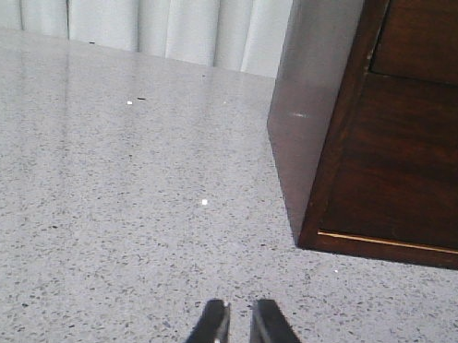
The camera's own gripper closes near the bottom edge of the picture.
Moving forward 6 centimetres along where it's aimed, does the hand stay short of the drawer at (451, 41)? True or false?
True.
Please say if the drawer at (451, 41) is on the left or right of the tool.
Right.
